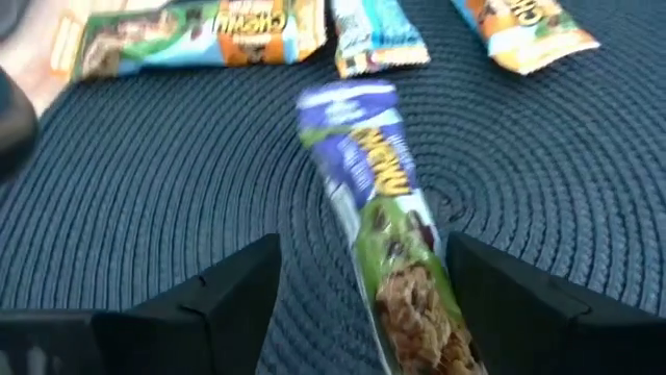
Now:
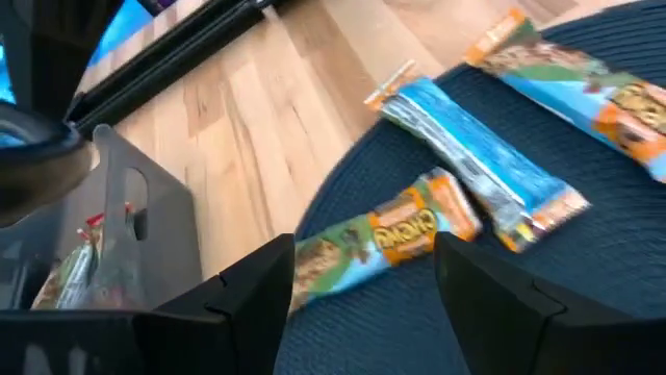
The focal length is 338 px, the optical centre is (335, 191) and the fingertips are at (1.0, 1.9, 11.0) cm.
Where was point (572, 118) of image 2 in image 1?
out of view
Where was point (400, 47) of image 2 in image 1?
out of view
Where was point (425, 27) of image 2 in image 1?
out of view
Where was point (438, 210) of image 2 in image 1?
[292, 15]
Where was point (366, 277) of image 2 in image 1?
[193, 61]
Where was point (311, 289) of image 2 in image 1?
[129, 50]
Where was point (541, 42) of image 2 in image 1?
out of view
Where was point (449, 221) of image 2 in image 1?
[297, 27]
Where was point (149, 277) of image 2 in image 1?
out of view
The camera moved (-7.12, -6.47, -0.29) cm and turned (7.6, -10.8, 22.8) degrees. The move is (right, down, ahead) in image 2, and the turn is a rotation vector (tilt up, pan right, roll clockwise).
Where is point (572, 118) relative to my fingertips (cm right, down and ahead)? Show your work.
Match in image 1: out of view, so can't triangulate
Estimated depth: about 17.4 cm
Right of the camera: about 12.4 cm
Down from the camera: about -3.8 cm
Offset = (right, down, depth) - fingertips = (12.4, -3.8, 17.4) - (1.0, 1.9, 11.0) = (11.4, -5.7, 6.4) cm
Would the fingertips close on that exact spot? no
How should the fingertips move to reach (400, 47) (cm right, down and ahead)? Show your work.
Match in image 1: out of view, so can't triangulate
Estimated depth: about 26.4 cm
Right of the camera = (x - centre x) * depth / focal length = (400 - 335) * 26.4 / 338 = 5.1 cm
Down from the camera = (y - centre y) * depth / focal length = (47 - 191) * 26.4 / 338 = -11.2 cm
Offset = (right, down, depth) - fingertips = (5.1, -11.2, 26.4) - (1.0, 1.9, 11.0) = (4.1, -13.1, 15.4) cm
Would the fingertips close on that exact spot? no
